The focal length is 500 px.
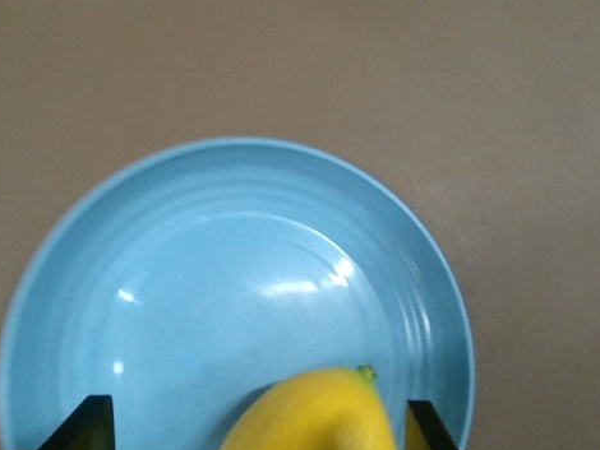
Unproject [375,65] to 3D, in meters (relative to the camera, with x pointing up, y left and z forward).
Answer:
(0.087, -0.041, 0.273)

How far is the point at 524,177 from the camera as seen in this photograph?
277 millimetres

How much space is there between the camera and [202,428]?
20.6 centimetres

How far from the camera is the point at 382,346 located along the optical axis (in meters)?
0.230

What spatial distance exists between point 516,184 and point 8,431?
266 millimetres

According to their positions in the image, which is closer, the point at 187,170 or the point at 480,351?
the point at 187,170

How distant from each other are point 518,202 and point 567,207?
30 mm

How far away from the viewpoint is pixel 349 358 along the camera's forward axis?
227 millimetres

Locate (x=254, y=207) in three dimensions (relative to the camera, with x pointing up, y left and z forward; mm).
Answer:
(8, 21, 232)

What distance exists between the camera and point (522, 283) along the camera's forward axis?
263mm

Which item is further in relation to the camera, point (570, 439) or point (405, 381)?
point (570, 439)

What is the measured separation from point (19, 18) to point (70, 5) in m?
0.025

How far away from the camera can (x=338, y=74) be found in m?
0.267

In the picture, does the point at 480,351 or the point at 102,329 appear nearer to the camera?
the point at 102,329

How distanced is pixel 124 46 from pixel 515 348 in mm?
250

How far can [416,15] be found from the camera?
28.6 cm

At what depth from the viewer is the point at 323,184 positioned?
0.767ft
